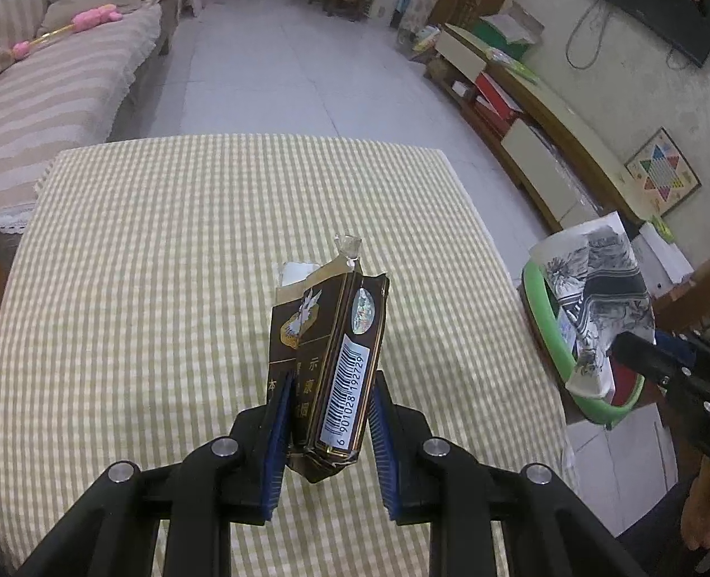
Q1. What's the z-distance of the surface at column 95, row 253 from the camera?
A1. It's 24.9cm away.

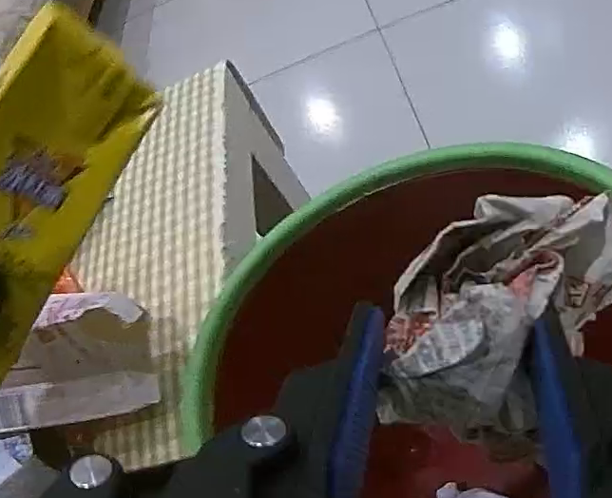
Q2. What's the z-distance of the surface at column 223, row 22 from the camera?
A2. It's 139.5cm away.

